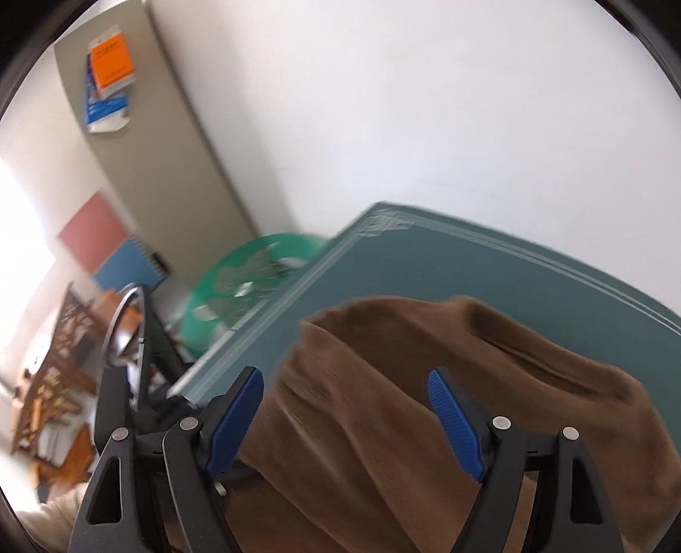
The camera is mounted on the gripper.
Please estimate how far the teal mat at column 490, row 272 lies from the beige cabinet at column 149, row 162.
103.2 cm.
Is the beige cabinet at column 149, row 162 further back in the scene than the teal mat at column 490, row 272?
Yes.
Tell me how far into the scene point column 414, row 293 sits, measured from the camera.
33.1 cm.
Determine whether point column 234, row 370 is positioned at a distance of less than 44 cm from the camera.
Yes.
